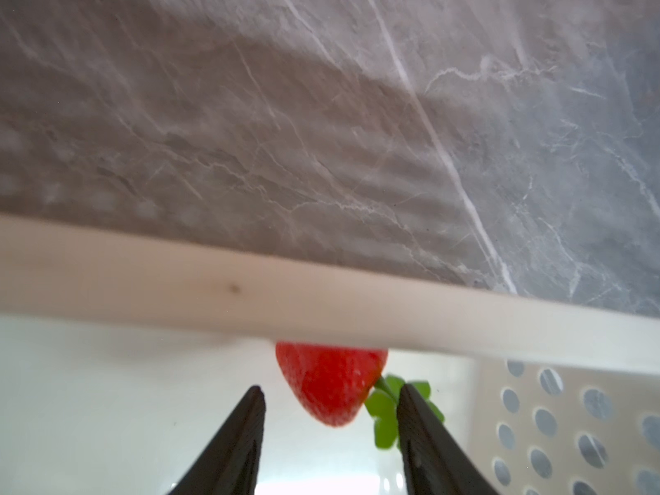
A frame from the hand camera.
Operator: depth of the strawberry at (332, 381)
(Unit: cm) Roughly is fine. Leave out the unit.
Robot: 10
